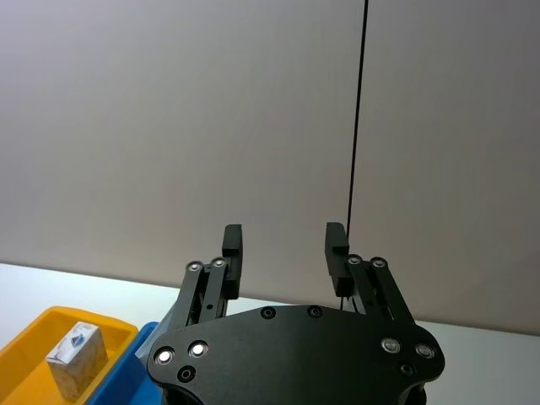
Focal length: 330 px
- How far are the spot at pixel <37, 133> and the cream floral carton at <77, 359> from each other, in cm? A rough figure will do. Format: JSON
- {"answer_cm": 38}
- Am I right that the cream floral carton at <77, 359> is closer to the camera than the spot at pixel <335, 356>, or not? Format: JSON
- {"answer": false}
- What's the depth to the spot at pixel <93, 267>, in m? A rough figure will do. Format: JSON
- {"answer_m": 0.71}
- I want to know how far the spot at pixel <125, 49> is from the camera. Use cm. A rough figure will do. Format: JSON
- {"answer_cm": 46}
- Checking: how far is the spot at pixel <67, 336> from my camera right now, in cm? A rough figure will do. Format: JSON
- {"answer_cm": 44}
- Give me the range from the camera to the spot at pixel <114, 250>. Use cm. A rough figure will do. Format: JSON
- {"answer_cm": 67}
